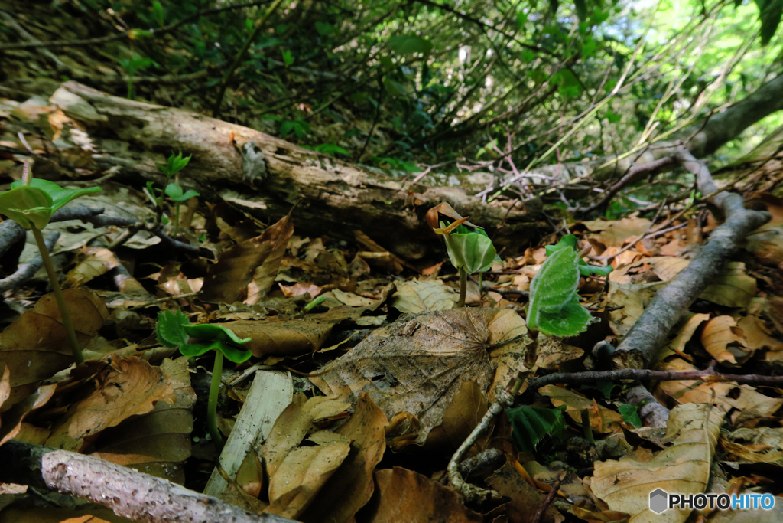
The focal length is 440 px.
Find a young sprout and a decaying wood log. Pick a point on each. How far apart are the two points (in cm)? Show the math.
Young sprout: pixel (199, 347), depth ≈ 24.0 cm
Decaying wood log: pixel (274, 175), depth ≈ 63.9 cm
Offset in the image plane ≈ 18.5 cm
Depth offset = 63.9 - 24.0 = 39.9 cm
Distance = √(offset in the image plane² + depth offset²) = √(18.5² + 39.9²) = 44.0 cm
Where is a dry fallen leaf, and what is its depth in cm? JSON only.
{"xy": [423, 361], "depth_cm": 30.5}
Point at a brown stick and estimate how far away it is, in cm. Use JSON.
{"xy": [691, 273], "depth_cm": 43.0}
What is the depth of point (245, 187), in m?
0.648
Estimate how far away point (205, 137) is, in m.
0.652
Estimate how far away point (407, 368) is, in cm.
30.1
